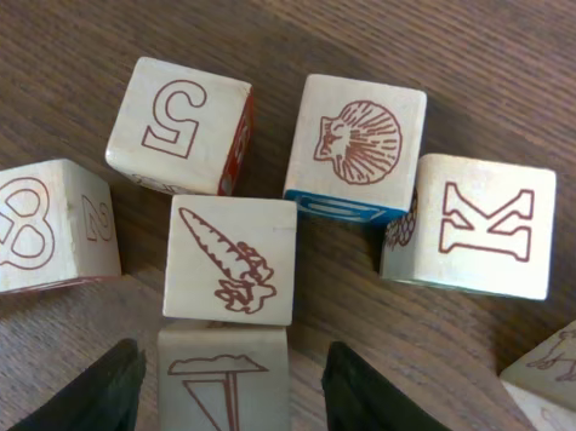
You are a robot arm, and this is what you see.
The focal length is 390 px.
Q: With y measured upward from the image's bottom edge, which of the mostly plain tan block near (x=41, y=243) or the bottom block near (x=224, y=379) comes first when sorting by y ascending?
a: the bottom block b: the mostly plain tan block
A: a: the bottom block
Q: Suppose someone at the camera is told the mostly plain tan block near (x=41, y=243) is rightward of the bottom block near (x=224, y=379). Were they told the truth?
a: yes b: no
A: b: no
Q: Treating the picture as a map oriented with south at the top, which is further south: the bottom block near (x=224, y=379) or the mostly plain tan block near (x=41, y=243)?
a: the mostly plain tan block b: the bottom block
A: a: the mostly plain tan block
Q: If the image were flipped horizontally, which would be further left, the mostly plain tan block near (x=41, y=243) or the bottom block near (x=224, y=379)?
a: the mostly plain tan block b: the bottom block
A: b: the bottom block
